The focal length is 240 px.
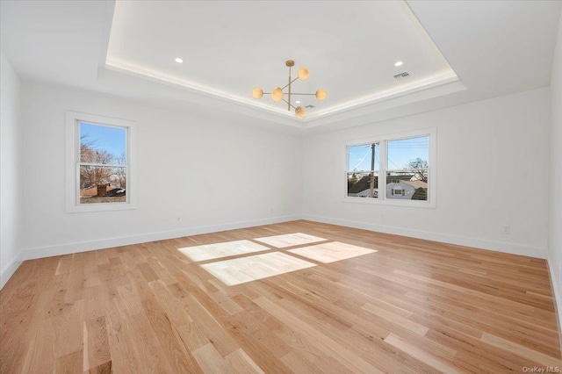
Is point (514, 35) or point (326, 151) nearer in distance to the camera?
point (514, 35)

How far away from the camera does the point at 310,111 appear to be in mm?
6176

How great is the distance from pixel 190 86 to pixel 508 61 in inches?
187

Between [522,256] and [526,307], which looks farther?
[522,256]

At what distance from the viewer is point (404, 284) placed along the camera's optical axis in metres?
2.79

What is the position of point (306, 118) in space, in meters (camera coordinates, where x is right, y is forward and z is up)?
(0.70, 6.49, 1.84)

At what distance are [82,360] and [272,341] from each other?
1.25m

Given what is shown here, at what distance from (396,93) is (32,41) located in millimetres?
5282

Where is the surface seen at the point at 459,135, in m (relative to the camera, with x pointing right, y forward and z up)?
(3.42, 4.61, 0.98)

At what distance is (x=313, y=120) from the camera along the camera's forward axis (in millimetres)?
6355

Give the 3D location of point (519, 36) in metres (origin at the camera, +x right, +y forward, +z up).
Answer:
(2.49, 2.52, 1.58)

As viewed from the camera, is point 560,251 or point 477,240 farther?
point 477,240

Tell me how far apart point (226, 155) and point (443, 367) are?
17.7ft

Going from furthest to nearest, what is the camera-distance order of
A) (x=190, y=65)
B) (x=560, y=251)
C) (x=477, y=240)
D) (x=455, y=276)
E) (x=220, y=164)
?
(x=220, y=164) > (x=477, y=240) > (x=190, y=65) > (x=455, y=276) > (x=560, y=251)

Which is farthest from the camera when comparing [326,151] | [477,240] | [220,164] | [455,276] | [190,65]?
[326,151]

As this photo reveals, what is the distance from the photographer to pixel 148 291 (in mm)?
2598

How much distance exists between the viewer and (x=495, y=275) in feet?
10.1

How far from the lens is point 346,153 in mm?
6578

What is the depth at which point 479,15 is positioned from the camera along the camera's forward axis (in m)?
2.23

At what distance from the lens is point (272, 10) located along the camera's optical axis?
252 centimetres

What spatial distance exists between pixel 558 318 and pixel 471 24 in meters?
2.76

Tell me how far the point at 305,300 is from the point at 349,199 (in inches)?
173

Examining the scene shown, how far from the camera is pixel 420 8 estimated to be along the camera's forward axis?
2150mm
